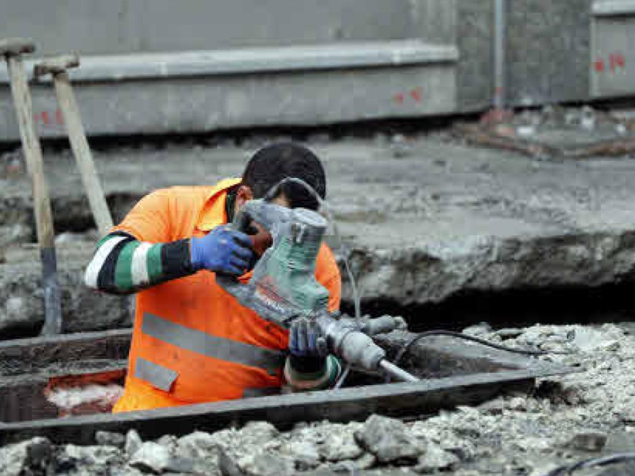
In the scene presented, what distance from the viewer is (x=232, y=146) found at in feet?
48.2

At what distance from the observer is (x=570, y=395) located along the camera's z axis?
6765mm

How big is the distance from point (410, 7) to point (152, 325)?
9421 millimetres

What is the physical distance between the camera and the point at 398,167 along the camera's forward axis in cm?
1327

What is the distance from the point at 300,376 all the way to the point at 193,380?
0.33 meters

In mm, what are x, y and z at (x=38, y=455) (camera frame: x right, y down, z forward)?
(-669, 522, 5545)

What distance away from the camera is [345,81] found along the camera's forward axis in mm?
14862

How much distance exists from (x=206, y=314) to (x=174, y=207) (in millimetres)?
368

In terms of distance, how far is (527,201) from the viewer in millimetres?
11346

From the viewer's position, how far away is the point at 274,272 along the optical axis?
6.25 m

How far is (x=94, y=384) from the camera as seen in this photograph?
25.6 ft

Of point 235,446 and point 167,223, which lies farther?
point 167,223

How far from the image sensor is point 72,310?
30.0 ft

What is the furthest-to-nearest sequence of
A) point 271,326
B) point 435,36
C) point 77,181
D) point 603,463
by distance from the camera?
point 435,36 → point 77,181 → point 271,326 → point 603,463

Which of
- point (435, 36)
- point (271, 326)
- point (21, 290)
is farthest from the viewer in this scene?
point (435, 36)

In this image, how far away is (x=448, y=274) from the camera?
9.69 m

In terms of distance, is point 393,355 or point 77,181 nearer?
point 393,355

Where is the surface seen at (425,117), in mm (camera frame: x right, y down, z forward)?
(718, -802, 15484)

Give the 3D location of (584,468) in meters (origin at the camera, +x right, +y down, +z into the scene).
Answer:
(0.66, 0.57, 5.73)

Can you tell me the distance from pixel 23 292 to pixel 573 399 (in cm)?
303

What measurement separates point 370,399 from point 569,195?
5464 millimetres

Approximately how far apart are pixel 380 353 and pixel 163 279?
67 cm

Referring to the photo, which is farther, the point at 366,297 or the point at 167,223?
the point at 366,297
